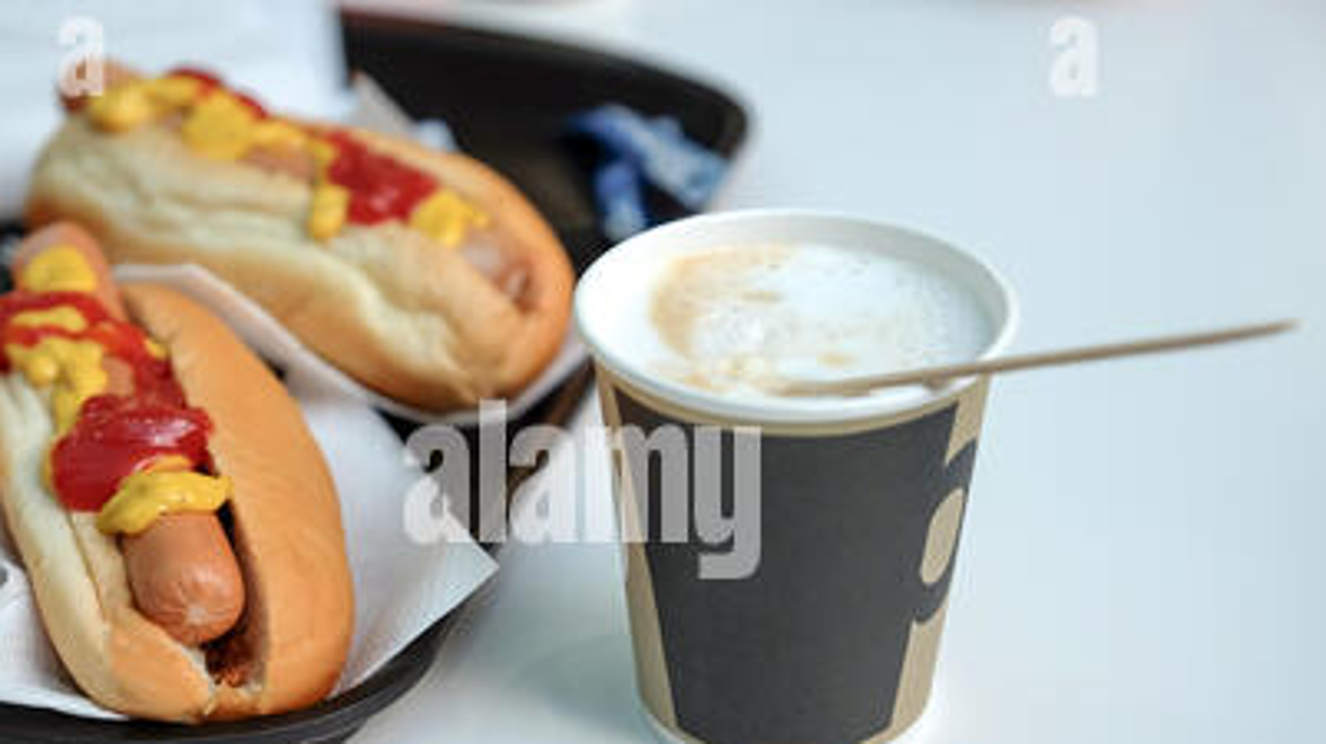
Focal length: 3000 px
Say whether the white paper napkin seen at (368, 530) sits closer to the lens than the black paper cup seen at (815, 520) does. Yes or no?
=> No
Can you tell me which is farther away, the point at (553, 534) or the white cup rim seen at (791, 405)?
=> The point at (553, 534)
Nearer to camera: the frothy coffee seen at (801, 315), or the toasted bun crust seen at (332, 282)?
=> The frothy coffee
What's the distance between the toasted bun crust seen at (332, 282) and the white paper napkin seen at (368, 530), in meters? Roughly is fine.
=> Around 0.08 m
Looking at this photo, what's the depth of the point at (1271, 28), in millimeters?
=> Around 891 mm
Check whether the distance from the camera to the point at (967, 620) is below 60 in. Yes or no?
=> Yes
